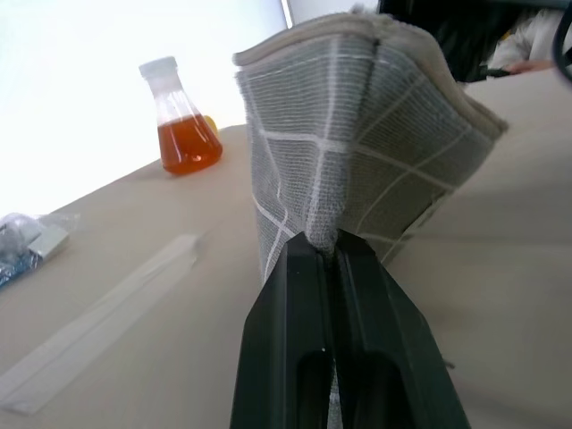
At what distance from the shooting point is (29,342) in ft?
0.767

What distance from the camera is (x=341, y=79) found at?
7.4 centimetres

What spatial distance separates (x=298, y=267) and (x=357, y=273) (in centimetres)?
1.2

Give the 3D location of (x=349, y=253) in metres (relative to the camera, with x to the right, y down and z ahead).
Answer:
(0.013, 0.008, 0.076)

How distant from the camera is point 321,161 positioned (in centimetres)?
8.2

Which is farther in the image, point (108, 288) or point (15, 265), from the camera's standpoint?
point (15, 265)

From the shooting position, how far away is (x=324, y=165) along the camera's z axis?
0.264 ft

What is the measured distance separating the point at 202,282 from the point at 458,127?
7.42 inches

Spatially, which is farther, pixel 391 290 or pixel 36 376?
pixel 36 376

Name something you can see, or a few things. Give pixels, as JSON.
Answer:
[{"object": "grey plaid pouch", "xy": [358, 135]}]

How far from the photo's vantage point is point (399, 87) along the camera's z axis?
3.16 inches

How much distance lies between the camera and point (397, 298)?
0.219ft

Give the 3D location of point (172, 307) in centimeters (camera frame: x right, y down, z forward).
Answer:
(-7.1, 5.8, 22.2)

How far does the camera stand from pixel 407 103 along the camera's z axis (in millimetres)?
85

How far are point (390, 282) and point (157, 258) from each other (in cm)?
26.2

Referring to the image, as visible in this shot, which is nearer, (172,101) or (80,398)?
(80,398)

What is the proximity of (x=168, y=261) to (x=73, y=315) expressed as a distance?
7.5 cm

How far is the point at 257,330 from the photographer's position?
0.211 feet
